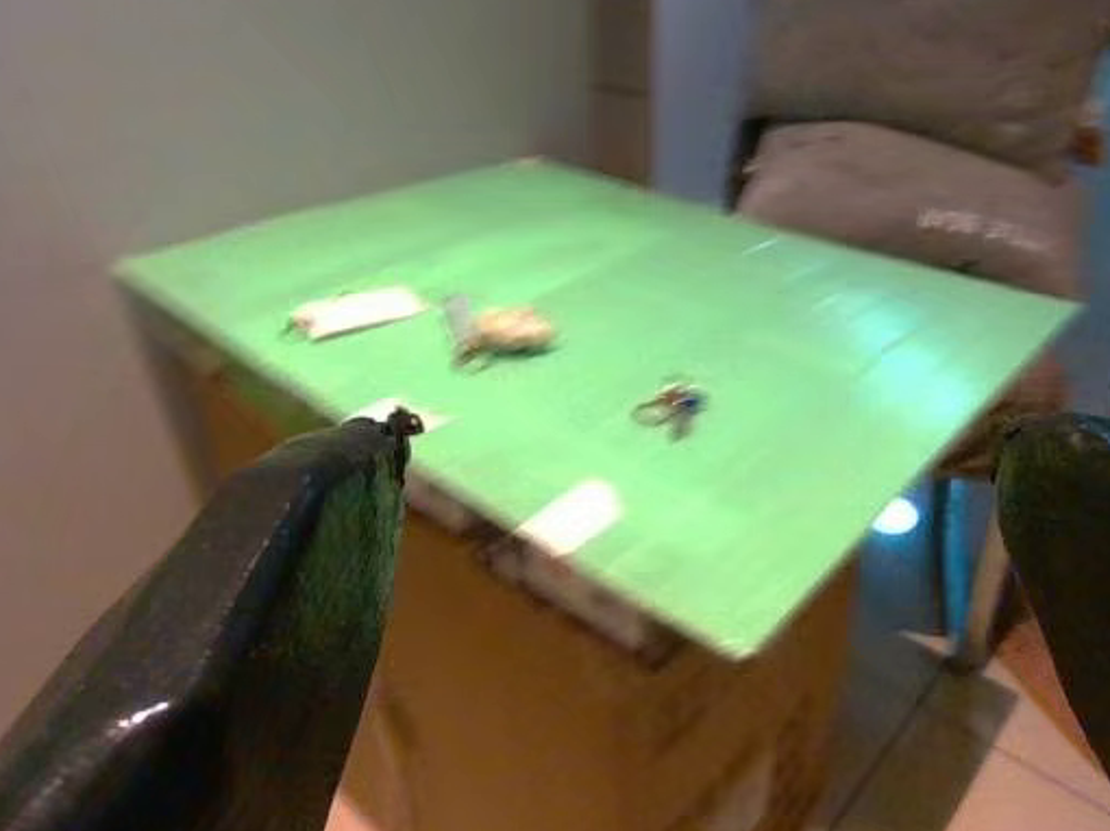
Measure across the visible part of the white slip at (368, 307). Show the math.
Real size ≈ 9.5 cm
Endpoints: (291, 327), (417, 295)
Apparent size = √((417 − 291)² + (327 − 295)²) = 130 px
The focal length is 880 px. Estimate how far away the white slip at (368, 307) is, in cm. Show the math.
Distance from the camera = focal length × real size ÷ apparent size = 880 × 9.5 ÷ 130 = 64.3 cm
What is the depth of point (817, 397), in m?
0.544
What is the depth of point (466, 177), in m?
0.942
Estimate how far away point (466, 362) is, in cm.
57.9
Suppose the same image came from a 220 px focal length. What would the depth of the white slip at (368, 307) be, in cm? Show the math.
Distance from the camera = focal length × real size ÷ apparent size = 220 × 9.5 ÷ 130 = 16.1 cm
